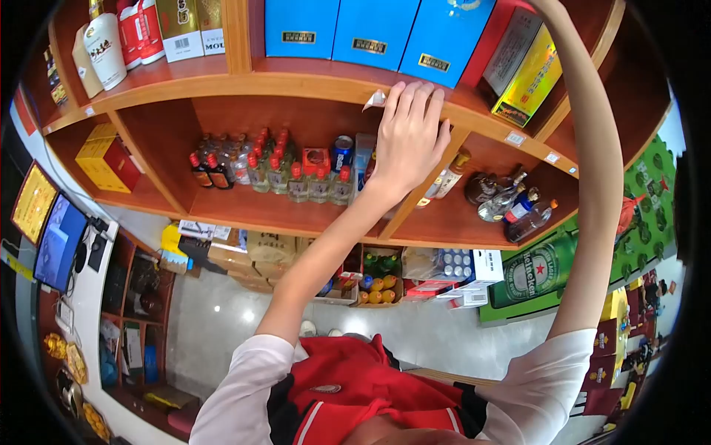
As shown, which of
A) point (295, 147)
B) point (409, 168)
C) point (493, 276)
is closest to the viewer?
point (409, 168)

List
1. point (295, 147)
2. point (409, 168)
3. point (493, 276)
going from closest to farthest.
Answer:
point (409, 168) → point (295, 147) → point (493, 276)

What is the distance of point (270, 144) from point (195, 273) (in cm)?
133.9

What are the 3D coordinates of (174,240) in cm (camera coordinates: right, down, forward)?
(-115.5, 21.4, 122.2)

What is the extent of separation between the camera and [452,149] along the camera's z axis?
0.341 m

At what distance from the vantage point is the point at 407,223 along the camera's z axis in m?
0.783

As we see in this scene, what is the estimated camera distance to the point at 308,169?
0.661 meters

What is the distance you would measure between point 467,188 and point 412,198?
1.523 feet

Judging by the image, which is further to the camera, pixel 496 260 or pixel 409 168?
pixel 496 260

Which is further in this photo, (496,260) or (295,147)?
(496,260)

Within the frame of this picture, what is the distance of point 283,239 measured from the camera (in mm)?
917

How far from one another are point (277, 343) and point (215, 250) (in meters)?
0.789

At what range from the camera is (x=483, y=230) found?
30.71 inches

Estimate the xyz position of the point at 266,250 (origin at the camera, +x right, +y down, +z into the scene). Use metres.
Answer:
(-0.307, 0.161, 0.854)

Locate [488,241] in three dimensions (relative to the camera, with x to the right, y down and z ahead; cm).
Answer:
(56.9, 12.8, 76.2)

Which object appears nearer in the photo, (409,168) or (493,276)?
(409,168)

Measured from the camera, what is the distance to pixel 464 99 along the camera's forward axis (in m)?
0.288

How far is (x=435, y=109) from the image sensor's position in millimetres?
251

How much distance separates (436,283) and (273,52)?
1283 millimetres

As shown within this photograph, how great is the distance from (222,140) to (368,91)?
0.571 metres

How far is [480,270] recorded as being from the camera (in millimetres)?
1074

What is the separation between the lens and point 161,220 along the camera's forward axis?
1.953 metres

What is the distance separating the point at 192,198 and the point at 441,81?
2.545 ft
